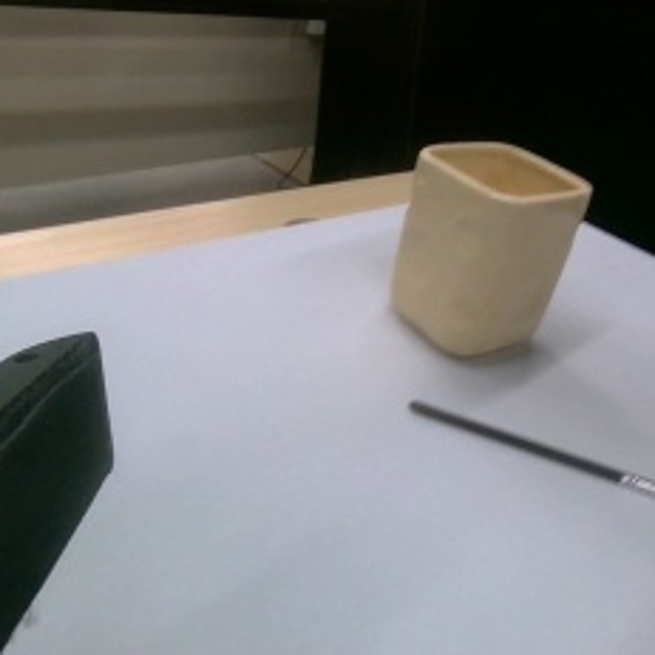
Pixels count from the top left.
> To drop the cup out of the shot soonest, which way should the camera pan, left or right?
left
> Imagine wiping the image blank with a sideways stroke beginning at the left border. Does the cup vanish ahead of the centre point?
no
